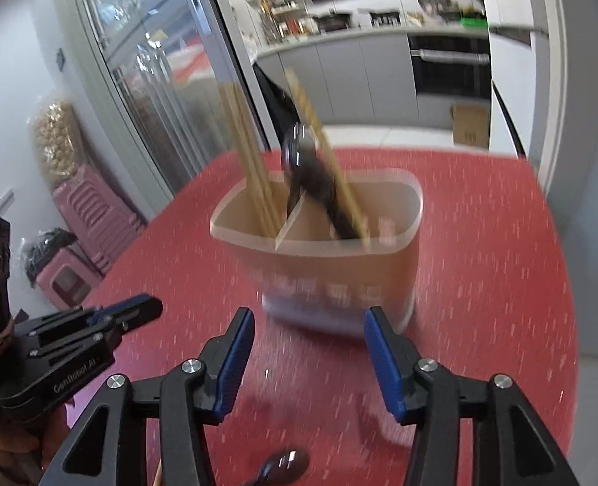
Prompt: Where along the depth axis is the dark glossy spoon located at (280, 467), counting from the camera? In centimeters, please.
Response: 16.4

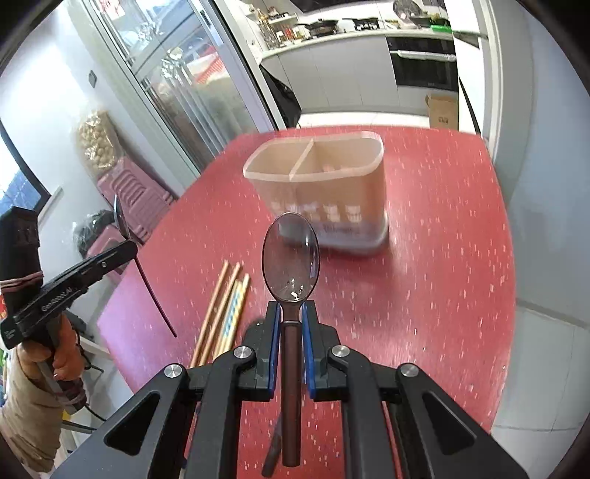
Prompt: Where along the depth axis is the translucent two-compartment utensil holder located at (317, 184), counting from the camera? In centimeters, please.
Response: 21.3

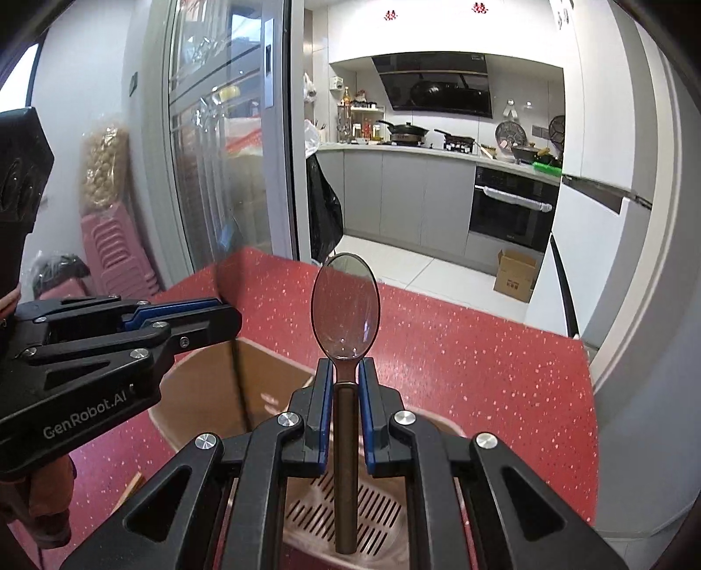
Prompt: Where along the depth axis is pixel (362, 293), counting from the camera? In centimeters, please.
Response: 11.1

